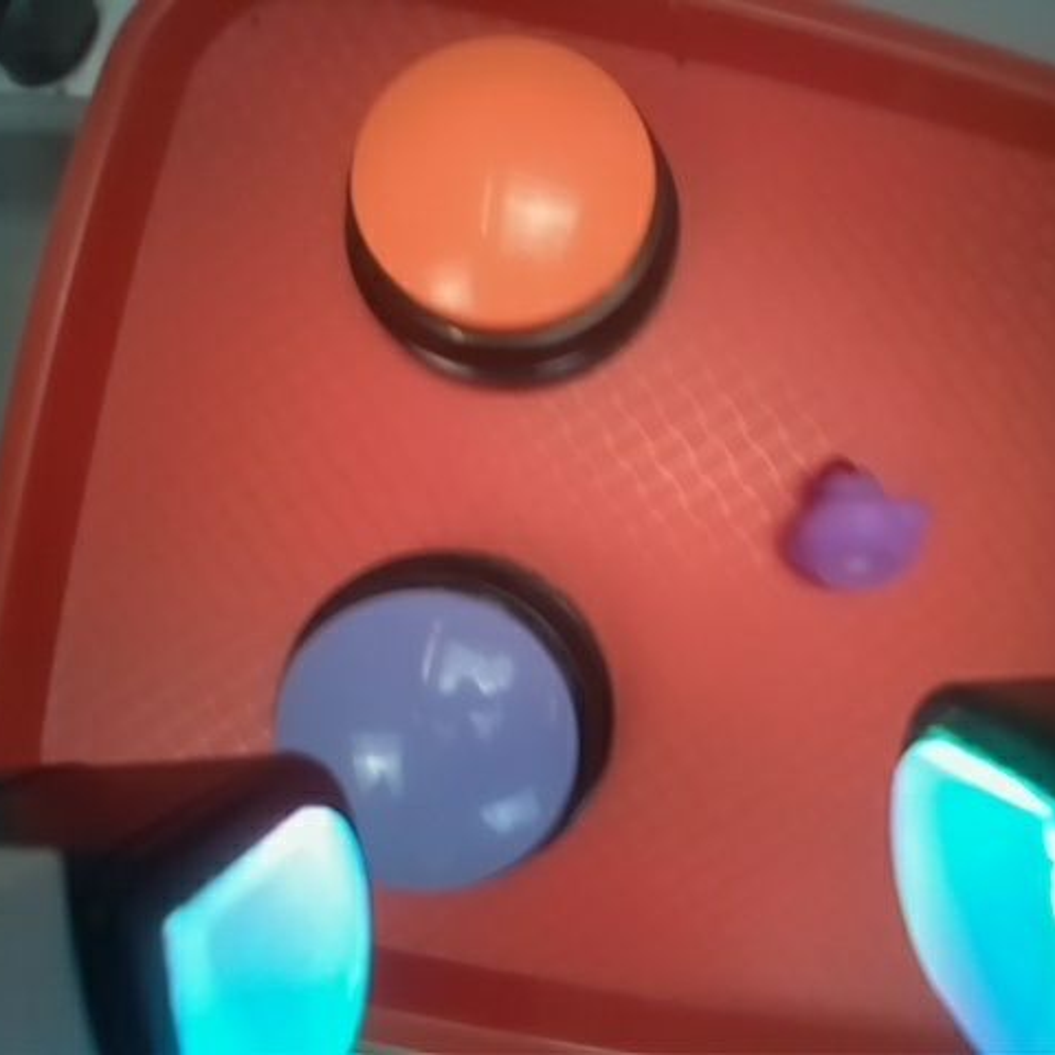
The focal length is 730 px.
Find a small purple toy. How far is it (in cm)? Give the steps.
Position in the image: (856, 537)
Opposite edges: (805, 508), (911, 561)
Apparent span = √((911 − 805)² + (561 − 508)²) = 119 px
Actual span ≈ 2.9 cm
Depth = focal length × actual span ÷ apparent span = 730 × 2.9 ÷ 119 = 17.8 cm
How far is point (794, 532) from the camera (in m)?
0.19
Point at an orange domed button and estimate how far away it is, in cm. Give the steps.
Position in the image: (504, 174)
Opposite edges: (352, 164), (655, 207)
Apparent span = √((655 − 352)² + (207 − 164)²) = 306 px
Actual span ≈ 7.1 cm
Depth = focal length × actual span ÷ apparent span = 730 × 7.1 ÷ 306 = 16.9 cm
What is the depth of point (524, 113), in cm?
16.3
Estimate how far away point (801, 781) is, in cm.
20.0
